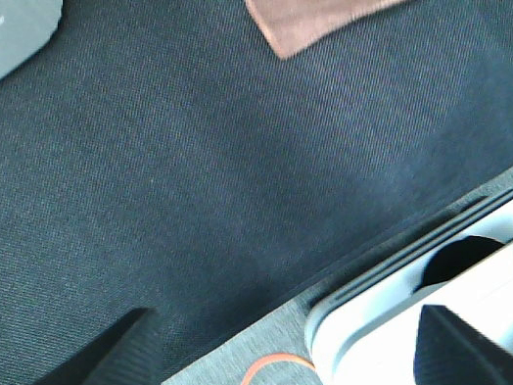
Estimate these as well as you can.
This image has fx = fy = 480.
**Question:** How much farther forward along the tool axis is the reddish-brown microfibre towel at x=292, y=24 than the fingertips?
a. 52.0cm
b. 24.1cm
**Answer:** b

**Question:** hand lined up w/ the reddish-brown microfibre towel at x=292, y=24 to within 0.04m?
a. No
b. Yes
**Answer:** a

